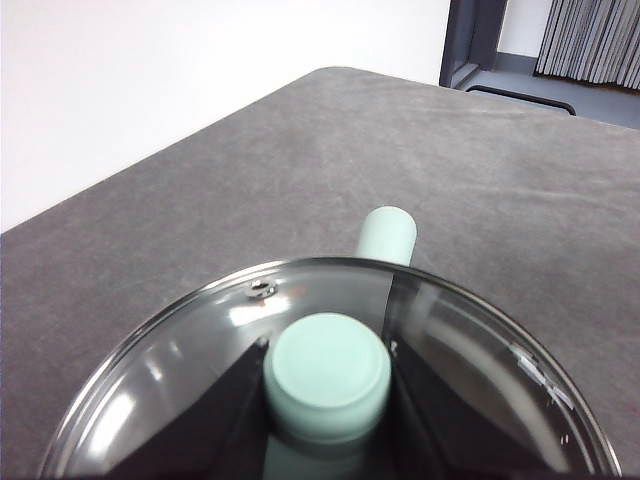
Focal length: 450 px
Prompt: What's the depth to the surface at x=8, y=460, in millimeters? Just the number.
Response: 270

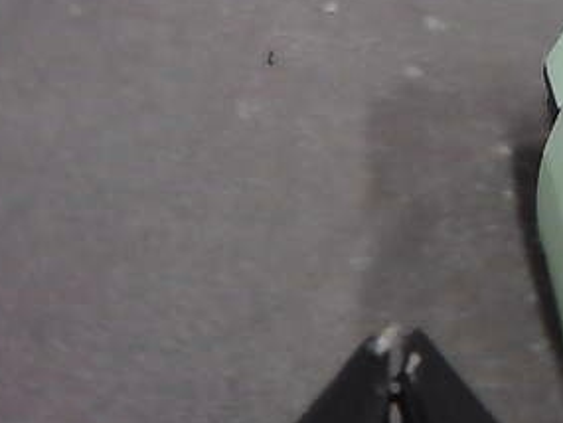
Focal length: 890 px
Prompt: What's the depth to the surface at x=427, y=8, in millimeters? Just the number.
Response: 542

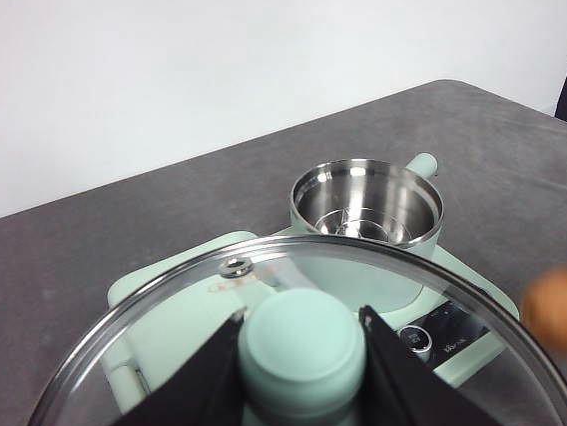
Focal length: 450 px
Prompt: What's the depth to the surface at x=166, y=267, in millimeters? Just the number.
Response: 468

